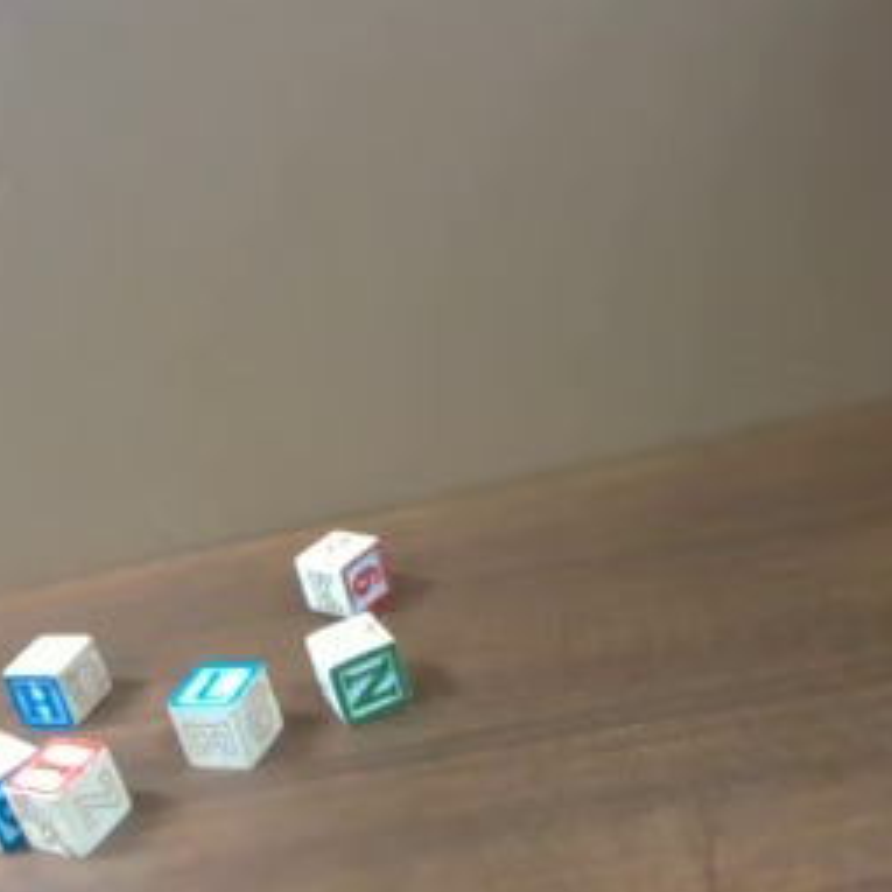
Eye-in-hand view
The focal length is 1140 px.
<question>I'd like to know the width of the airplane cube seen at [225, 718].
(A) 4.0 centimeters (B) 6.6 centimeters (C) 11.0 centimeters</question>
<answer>A</answer>
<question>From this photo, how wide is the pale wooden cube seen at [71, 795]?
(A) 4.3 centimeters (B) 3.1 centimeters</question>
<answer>A</answer>
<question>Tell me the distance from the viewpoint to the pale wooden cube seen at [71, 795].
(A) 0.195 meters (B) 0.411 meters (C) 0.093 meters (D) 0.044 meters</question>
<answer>B</answer>
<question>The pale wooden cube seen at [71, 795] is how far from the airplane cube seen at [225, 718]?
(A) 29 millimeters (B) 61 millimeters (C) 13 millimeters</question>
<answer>B</answer>
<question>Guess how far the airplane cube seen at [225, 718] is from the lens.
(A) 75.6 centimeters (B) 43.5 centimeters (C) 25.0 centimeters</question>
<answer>B</answer>
